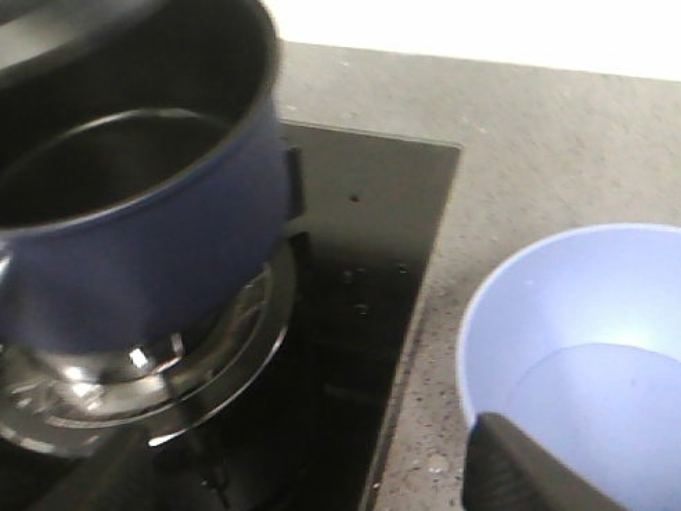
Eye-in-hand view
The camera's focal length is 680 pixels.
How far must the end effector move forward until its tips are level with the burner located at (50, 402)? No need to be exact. About 7 inches
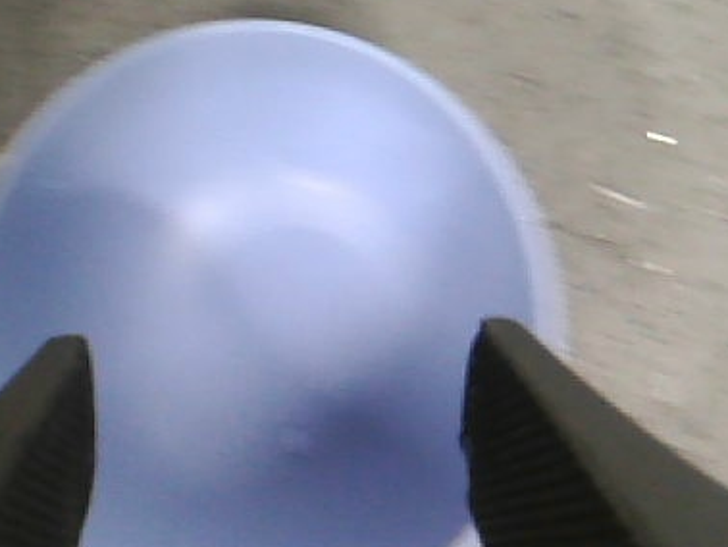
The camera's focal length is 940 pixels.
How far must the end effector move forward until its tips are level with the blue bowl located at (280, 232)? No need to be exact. About 7 inches
